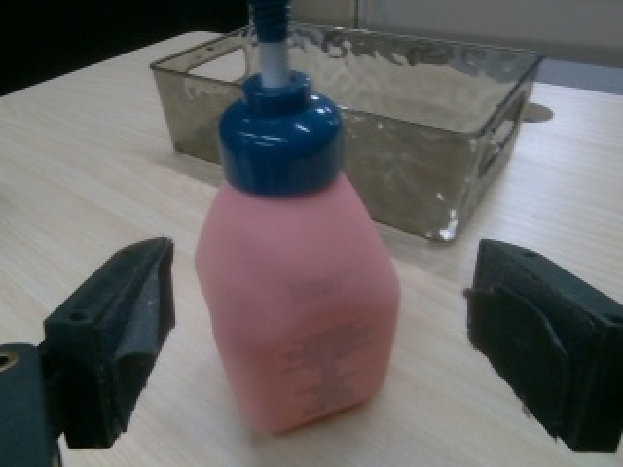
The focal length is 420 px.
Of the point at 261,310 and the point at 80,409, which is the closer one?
the point at 80,409

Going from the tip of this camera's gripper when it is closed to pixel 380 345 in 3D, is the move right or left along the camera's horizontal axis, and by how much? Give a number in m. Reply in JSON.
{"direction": "right", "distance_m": 0.025}

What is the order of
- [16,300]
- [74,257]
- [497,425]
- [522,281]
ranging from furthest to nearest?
[74,257] → [16,300] → [497,425] → [522,281]

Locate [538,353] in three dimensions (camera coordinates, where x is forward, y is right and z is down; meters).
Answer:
(0.078, 0.040, 0.021)

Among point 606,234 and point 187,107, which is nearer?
point 606,234

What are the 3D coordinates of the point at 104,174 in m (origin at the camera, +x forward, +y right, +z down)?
(0.354, -0.180, -0.052)

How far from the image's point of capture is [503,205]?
30.7 centimetres

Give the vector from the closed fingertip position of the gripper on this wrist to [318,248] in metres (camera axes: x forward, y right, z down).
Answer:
(0.016, 0.001, -0.002)

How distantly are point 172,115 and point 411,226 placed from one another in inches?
8.56

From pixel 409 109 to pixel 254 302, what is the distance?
0.317 meters

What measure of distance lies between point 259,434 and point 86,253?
17.6 cm

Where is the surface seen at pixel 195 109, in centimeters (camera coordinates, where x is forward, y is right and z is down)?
(32.8, -9.2, -9.8)

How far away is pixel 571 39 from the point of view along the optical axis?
138.5 cm

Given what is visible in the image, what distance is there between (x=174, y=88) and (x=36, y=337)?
20.5 cm

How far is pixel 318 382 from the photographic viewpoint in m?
0.162

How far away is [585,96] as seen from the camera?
444mm

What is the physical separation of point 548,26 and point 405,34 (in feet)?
1.532

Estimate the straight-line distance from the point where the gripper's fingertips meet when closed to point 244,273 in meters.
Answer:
0.029

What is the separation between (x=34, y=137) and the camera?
16.24 inches

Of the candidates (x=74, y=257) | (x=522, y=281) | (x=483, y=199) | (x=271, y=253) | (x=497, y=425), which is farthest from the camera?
(x=483, y=199)

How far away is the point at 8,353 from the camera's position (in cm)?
5.9

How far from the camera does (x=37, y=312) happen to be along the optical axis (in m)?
0.237

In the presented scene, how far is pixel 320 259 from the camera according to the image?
130 mm

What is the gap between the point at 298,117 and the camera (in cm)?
11.6

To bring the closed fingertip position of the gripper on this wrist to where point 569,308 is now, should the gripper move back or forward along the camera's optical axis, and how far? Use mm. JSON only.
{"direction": "back", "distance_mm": 40}

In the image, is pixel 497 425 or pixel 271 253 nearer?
pixel 271 253

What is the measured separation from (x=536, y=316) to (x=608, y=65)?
1.661 meters
